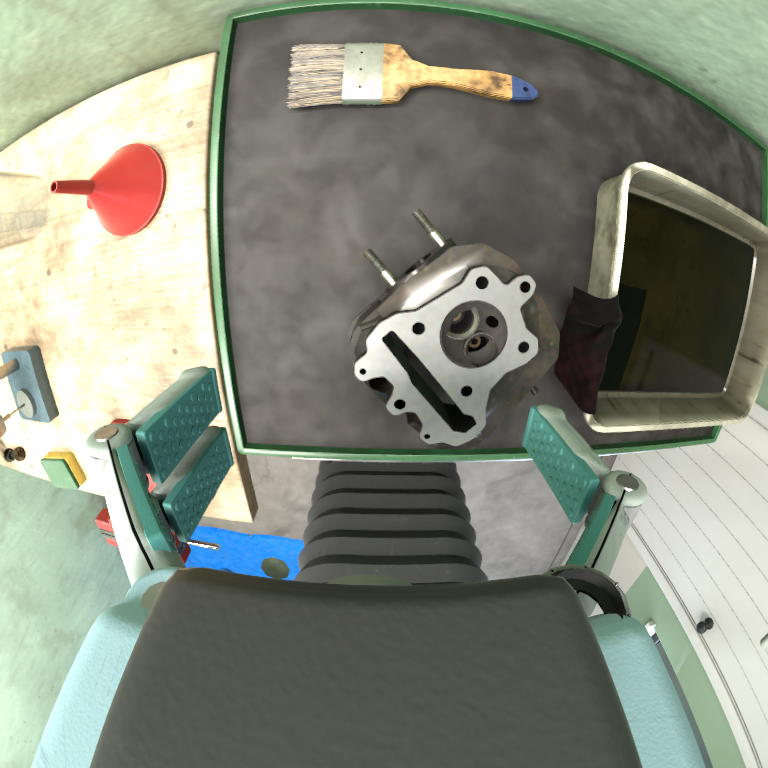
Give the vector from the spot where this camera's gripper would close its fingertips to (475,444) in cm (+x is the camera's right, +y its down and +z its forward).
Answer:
(7.6, 3.3, 13.8)

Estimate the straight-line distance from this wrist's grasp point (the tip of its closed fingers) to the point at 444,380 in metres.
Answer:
0.116

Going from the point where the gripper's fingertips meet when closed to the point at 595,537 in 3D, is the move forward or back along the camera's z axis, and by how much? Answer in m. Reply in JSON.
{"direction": "back", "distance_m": 0.065}

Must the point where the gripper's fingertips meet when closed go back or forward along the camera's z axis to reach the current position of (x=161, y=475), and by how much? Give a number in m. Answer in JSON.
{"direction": "back", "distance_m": 0.047}

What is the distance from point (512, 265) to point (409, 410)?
12.3 centimetres

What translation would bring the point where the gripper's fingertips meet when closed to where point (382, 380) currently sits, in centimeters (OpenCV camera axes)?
(0.2, -1.8, 13.4)

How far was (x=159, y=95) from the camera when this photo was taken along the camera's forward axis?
0.248m

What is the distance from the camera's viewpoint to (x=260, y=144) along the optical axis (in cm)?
24.1

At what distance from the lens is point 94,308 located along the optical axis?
351 mm

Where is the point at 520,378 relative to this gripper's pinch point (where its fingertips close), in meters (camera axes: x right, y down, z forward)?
(0.105, -0.019, 0.116)

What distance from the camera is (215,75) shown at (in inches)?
9.90

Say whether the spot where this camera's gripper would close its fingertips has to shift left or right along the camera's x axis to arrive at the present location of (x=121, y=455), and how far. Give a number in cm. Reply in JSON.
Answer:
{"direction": "left", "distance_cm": 6.1}

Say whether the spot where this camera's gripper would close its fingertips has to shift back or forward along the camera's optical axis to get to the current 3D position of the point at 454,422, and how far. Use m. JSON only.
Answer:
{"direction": "forward", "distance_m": 0.136}

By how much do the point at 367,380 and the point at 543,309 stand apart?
136 millimetres

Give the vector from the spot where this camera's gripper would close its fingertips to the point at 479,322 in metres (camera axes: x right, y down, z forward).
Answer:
(0.069, -0.057, 0.102)

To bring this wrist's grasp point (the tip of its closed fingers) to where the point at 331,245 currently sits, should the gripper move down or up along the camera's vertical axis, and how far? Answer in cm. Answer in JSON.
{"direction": "up", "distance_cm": 13.3}

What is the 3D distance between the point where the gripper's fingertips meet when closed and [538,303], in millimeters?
161

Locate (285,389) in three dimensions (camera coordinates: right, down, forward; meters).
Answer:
(-0.097, 0.005, 0.336)

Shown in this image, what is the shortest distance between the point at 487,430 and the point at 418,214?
0.168 metres

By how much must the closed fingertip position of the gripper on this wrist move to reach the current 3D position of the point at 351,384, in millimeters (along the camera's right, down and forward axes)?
(-28, -14, 203)
